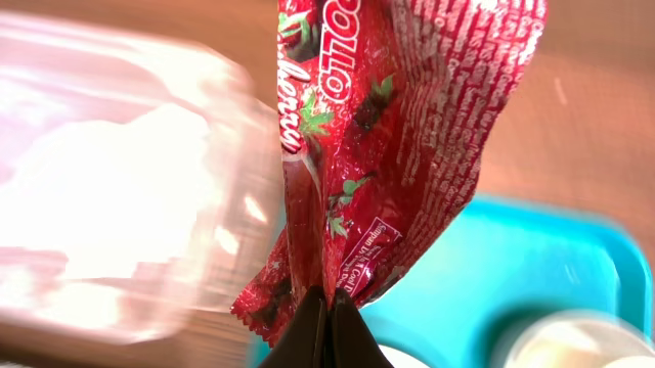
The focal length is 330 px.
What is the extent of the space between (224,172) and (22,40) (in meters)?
0.276

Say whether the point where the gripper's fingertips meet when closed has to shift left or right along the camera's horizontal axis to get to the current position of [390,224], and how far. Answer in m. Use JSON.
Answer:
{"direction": "right", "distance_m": 0.023}

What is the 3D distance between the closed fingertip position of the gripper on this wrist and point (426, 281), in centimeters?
22.2

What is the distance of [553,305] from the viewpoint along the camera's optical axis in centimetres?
28.3

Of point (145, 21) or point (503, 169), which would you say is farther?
point (145, 21)

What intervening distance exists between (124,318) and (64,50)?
0.946ft

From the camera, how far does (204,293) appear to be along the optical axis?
0.298 meters

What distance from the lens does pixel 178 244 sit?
305 millimetres

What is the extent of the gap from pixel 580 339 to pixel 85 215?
0.428 metres

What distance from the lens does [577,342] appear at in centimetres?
23.6

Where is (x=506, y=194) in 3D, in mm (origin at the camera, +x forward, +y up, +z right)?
(306, -9, 164)

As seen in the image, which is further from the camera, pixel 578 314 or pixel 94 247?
pixel 94 247

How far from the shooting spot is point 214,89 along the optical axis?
336mm

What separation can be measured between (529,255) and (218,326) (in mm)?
284

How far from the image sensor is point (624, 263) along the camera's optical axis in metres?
0.278

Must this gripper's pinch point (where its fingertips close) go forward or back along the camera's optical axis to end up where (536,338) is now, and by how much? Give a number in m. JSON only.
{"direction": "forward", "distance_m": 0.141}

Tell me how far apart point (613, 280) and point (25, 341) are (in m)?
0.523

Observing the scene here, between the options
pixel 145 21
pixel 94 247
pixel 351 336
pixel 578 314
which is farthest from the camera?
pixel 145 21

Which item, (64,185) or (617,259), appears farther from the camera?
(64,185)

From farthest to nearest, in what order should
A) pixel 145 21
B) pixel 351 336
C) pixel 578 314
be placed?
pixel 145 21 → pixel 578 314 → pixel 351 336

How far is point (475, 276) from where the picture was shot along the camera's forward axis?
0.957 feet

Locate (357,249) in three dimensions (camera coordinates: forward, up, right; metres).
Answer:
(0.121, -0.024, 0.010)

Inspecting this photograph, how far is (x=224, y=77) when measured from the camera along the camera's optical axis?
341mm

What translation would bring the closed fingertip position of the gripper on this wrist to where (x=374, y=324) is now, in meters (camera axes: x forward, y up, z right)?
(0.193, -0.088, 0.040)

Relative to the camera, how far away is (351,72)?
96mm

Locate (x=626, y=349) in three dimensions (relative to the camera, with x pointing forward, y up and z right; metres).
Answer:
(0.232, -0.116, 0.210)

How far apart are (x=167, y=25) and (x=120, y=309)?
0.294 metres
